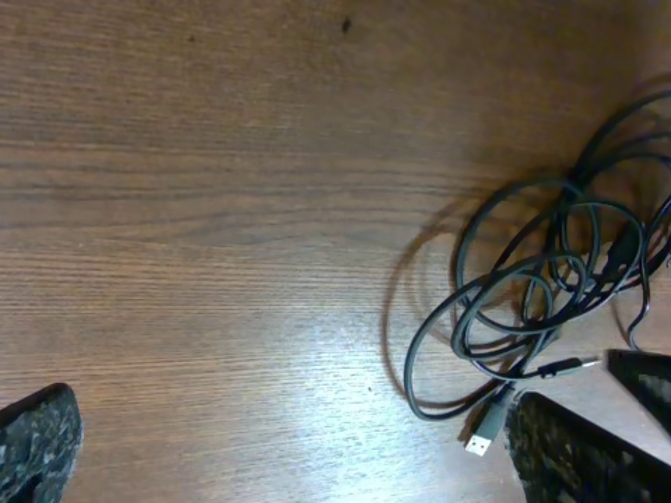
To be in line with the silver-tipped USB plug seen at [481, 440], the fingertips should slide 115 mm right.
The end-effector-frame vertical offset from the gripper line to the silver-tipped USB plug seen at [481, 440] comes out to 165 mm down.
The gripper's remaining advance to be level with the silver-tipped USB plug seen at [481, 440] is 138 mm.
